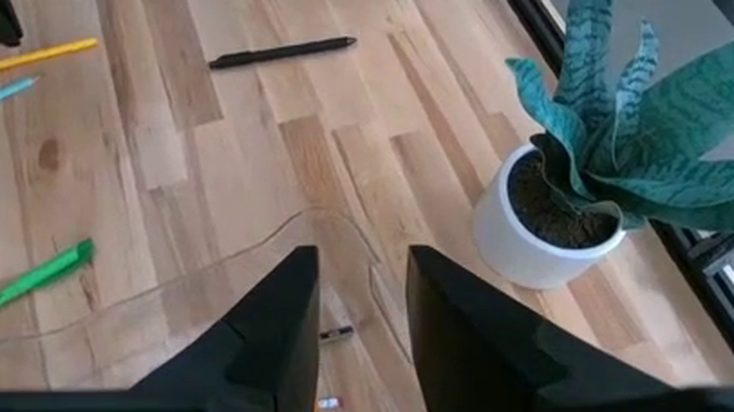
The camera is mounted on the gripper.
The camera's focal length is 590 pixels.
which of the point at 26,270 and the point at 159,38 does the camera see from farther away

the point at 159,38

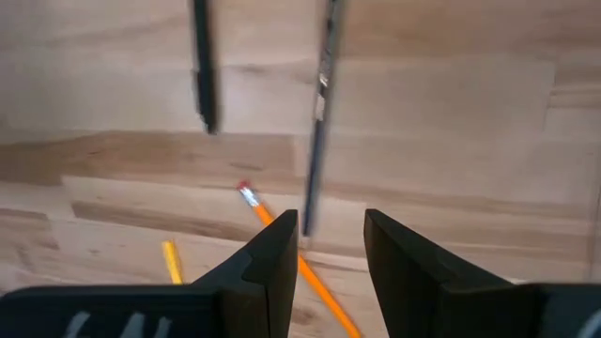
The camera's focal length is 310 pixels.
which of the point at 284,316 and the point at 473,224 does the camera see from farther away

the point at 473,224

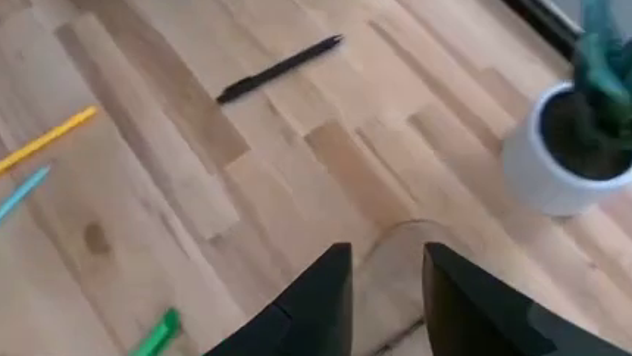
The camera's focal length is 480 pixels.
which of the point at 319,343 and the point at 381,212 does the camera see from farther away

the point at 381,212

